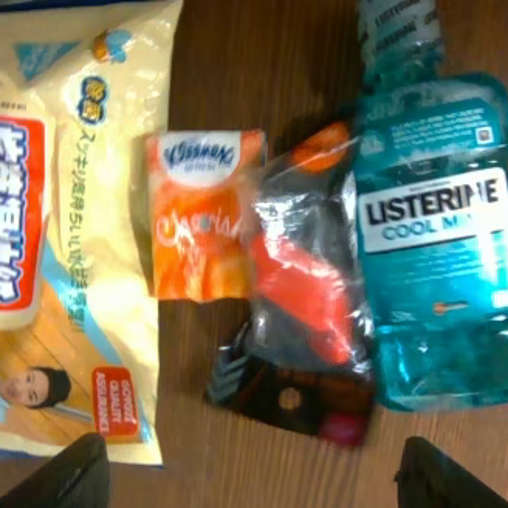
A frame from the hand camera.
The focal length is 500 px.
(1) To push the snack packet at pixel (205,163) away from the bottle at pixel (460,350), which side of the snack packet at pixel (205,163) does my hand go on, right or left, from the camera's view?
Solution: right
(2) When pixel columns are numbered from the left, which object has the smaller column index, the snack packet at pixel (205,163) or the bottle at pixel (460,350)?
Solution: the snack packet
